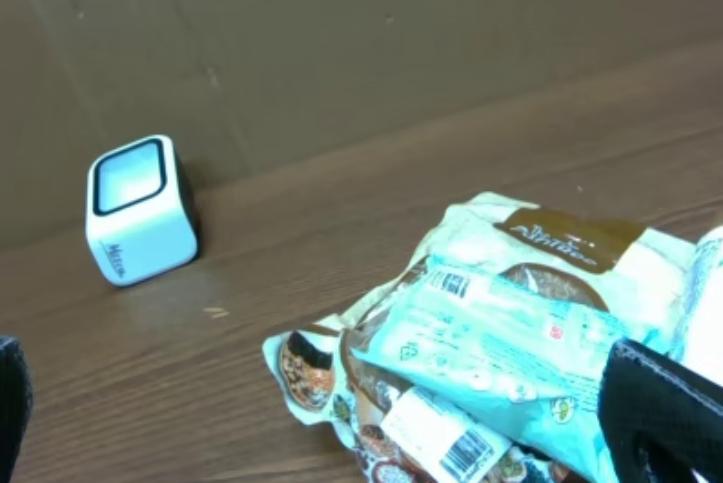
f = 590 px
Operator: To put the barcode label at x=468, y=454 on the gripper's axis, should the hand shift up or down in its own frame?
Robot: It's down.
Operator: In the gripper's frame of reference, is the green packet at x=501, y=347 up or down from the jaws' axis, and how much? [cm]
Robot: Shift 12.5cm down.
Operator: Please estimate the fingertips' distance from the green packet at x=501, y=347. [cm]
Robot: Something like 20.8cm.
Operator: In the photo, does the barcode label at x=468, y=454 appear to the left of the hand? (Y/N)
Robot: N.
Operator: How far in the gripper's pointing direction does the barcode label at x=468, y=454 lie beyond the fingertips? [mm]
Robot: 109mm ahead.
